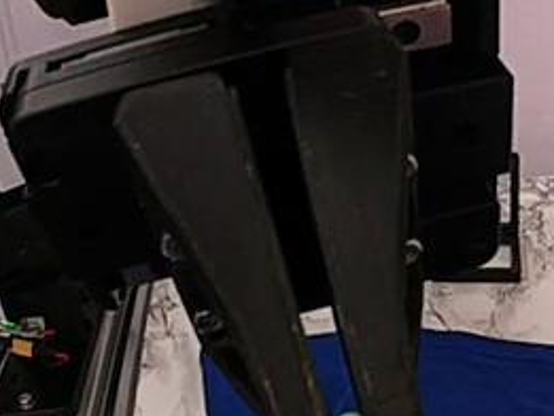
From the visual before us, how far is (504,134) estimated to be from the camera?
0.147 meters

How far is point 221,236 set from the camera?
0.338ft

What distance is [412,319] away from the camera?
100mm

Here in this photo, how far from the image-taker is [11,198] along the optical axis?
1.531 feet

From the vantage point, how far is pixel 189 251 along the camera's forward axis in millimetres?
104

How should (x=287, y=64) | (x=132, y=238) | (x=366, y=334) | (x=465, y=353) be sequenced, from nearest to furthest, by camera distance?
(x=366, y=334)
(x=287, y=64)
(x=132, y=238)
(x=465, y=353)

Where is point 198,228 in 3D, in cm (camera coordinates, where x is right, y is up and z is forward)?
(-1.1, -0.3, 10.4)

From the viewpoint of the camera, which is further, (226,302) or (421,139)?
(421,139)

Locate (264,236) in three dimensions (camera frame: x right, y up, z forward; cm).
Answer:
(-0.2, -0.4, 10.2)

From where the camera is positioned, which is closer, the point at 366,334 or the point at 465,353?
the point at 366,334

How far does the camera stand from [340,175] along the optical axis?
0.105 metres

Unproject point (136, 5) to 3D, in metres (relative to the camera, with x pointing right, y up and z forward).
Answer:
(-0.028, 0.040, 0.139)

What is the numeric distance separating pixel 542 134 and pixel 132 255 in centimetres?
68.4

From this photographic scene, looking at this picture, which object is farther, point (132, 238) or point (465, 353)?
point (465, 353)

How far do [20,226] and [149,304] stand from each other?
5.62 inches

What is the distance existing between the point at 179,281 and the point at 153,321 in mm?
424

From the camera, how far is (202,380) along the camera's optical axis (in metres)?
0.460

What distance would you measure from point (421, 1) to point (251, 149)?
5.3 cm

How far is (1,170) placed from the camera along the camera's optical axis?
1.497 ft

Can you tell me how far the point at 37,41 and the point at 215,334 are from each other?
0.550 metres

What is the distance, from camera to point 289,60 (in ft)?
0.384

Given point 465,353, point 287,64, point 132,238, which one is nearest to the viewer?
point 287,64
